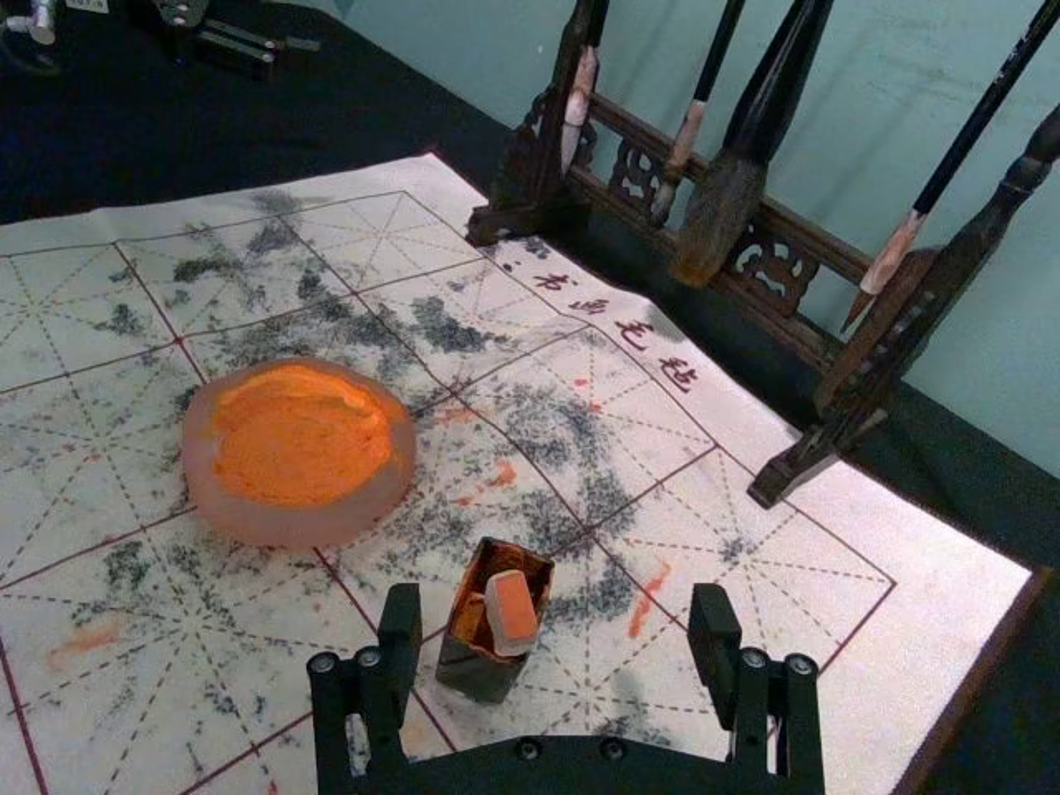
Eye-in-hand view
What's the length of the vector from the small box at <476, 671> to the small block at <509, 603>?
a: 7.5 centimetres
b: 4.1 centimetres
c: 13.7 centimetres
b
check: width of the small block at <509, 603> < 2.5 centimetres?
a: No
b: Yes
b
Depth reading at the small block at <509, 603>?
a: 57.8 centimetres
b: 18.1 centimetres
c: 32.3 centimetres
b
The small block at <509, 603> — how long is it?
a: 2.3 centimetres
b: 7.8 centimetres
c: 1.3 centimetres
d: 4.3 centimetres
a
